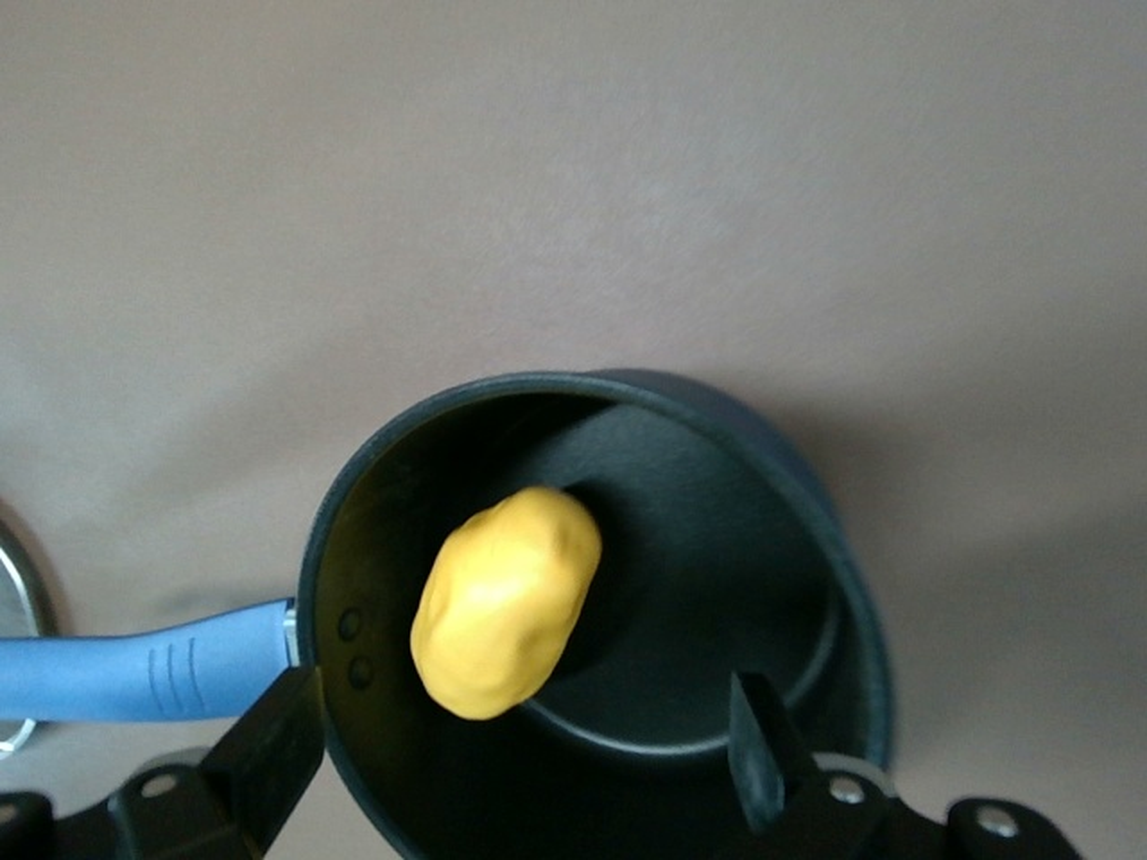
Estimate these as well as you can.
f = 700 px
The real-world width of the yellow potato is close to 4.6 cm.
The span of the yellow potato along its longest direction is 7.5 cm.
